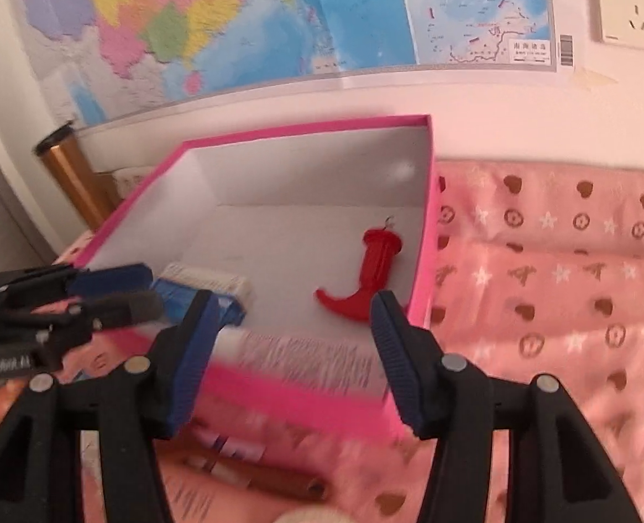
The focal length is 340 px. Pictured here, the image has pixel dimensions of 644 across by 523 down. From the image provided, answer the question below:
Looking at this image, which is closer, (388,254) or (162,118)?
(388,254)

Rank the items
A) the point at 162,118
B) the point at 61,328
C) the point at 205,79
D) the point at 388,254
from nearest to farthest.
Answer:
1. the point at 61,328
2. the point at 388,254
3. the point at 205,79
4. the point at 162,118

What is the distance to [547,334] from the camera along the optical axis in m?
0.216

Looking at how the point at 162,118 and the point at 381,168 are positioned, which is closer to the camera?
the point at 381,168

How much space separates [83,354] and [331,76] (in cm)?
41.1

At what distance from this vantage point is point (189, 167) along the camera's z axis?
0.387 m

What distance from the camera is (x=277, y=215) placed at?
1.305 feet

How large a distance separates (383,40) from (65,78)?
602mm

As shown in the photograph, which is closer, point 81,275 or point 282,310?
point 81,275

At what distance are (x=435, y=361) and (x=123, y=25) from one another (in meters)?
0.514

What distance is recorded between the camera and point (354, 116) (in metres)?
0.326

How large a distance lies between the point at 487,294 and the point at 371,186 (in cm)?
16.0

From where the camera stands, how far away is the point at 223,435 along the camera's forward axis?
23.0cm

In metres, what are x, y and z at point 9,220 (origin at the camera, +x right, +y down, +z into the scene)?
(-1.301, -0.114, 0.968)

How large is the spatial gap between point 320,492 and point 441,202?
0.281 metres

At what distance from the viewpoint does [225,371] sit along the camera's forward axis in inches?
6.09

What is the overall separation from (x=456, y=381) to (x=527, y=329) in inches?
7.87

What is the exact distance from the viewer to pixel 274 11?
0.263 meters

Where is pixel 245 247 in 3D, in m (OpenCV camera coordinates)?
(-0.086, -0.015, 0.375)

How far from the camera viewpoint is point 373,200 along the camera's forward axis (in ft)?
1.170

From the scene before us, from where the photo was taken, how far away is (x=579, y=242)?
276 mm

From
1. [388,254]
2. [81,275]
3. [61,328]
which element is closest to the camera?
[61,328]

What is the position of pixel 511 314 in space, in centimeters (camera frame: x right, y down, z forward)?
(15.4, 4.8, 24.4)
